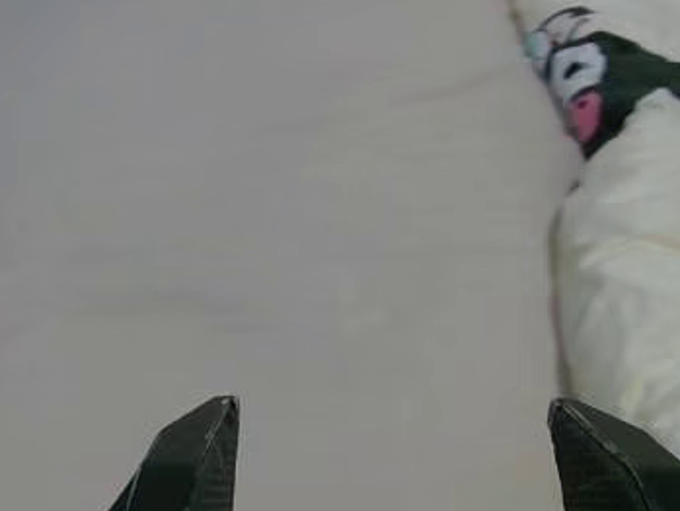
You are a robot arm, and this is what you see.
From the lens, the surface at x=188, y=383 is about 453 mm away.
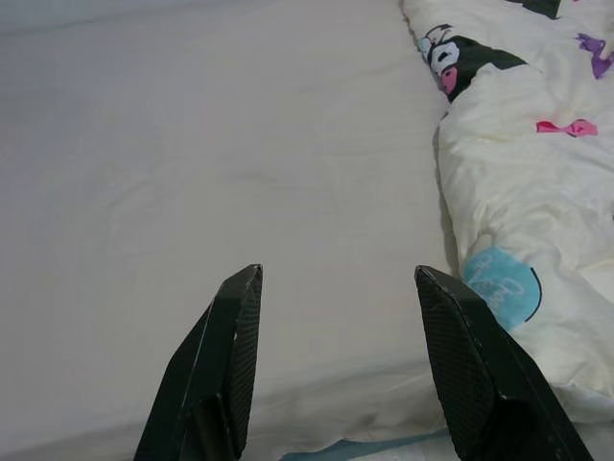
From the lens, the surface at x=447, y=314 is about 87 mm away.
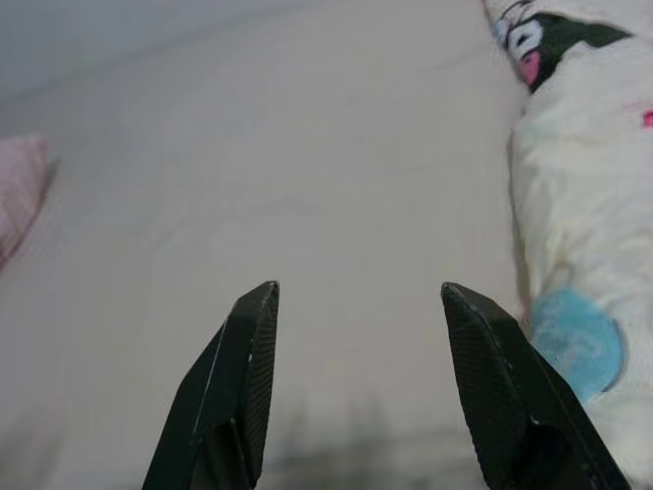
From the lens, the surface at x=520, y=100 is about 512 mm away.
